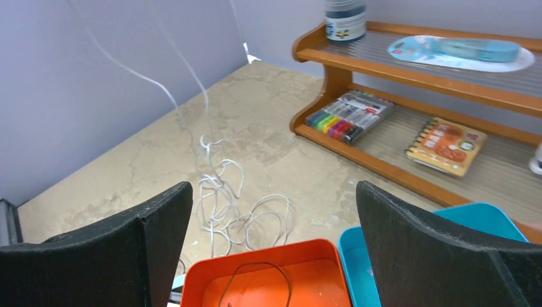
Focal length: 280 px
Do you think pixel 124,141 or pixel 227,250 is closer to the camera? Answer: pixel 227,250
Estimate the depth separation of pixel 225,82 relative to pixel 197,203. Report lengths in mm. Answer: 316
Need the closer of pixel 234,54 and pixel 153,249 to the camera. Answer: pixel 153,249
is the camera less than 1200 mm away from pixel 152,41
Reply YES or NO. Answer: YES
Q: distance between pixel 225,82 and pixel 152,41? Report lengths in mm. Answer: 213
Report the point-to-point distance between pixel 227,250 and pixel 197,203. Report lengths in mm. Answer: 119
